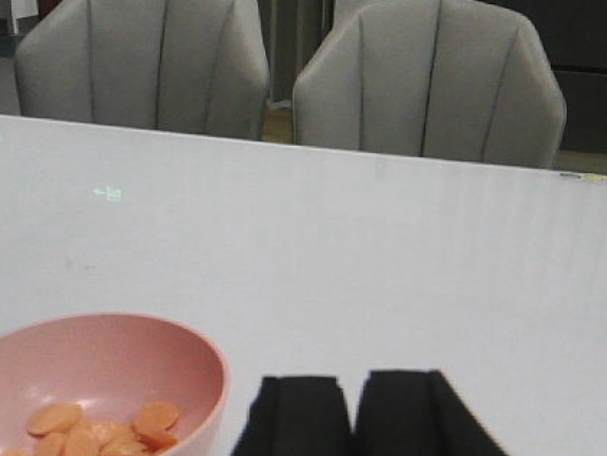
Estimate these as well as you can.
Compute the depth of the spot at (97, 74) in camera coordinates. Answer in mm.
1410
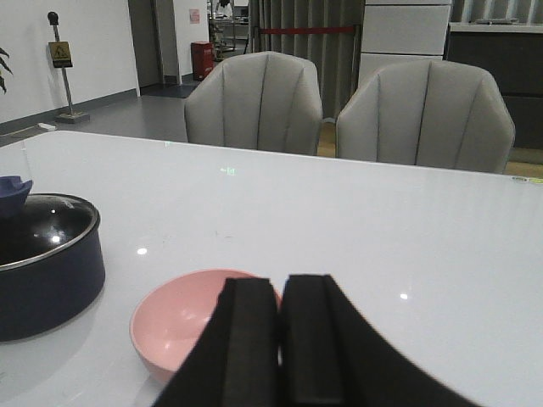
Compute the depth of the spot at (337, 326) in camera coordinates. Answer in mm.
90
